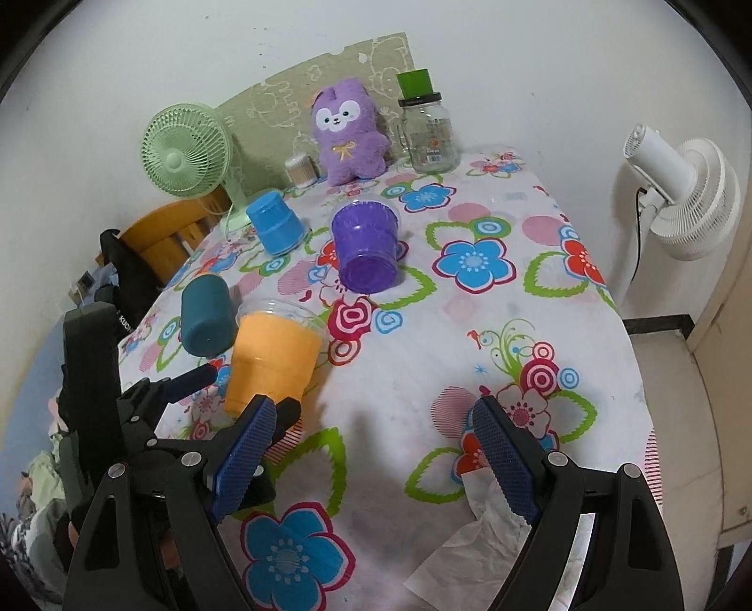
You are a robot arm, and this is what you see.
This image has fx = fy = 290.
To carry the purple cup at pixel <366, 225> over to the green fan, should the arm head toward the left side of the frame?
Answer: Yes.
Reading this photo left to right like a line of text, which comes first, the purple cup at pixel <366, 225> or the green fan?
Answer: The green fan.
